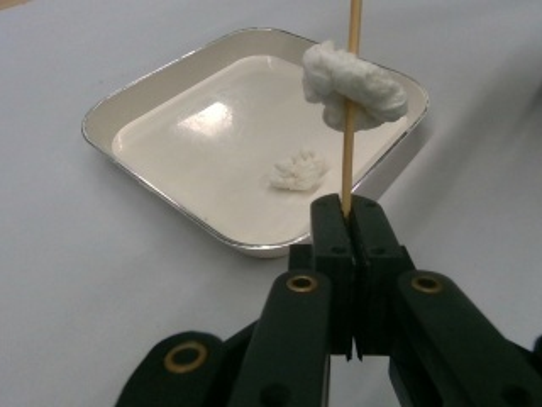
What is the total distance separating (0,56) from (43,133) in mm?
116

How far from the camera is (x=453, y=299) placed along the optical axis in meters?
0.06

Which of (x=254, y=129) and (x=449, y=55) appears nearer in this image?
(x=254, y=129)

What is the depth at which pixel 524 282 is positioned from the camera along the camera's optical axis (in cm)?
14.3

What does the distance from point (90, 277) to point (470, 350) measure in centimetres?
15.5

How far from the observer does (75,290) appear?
160 millimetres

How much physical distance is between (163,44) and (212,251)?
0.20 metres

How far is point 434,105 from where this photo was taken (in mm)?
224

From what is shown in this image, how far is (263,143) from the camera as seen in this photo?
20.9 cm

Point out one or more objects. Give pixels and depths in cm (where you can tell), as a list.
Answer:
- smaller cotton tuft (298, 170): 18.6 cm
- thin wooden skewer (348, 155)
- white square tray (149, 80): 22.9 cm

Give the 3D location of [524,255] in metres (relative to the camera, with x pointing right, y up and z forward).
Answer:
(0.111, -0.023, 0.151)

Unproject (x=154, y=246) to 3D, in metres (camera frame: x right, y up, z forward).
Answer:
(-0.052, -0.019, 0.171)

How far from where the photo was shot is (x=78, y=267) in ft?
0.55

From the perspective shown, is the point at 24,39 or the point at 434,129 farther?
the point at 24,39

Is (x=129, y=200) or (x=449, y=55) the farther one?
(x=449, y=55)

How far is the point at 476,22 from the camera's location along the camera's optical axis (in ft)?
0.96

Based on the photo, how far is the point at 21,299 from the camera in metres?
0.16

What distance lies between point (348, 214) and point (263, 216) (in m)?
0.08
